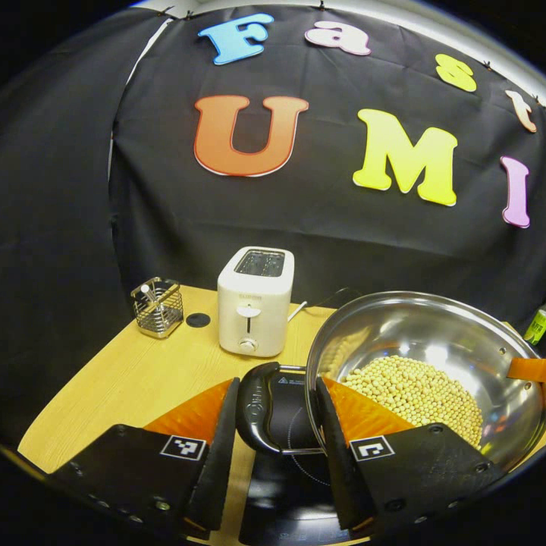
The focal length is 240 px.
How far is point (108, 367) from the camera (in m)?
0.290
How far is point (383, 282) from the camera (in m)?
0.665
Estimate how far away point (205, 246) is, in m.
0.620
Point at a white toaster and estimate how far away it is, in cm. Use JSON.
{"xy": [255, 281], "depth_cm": 35.6}
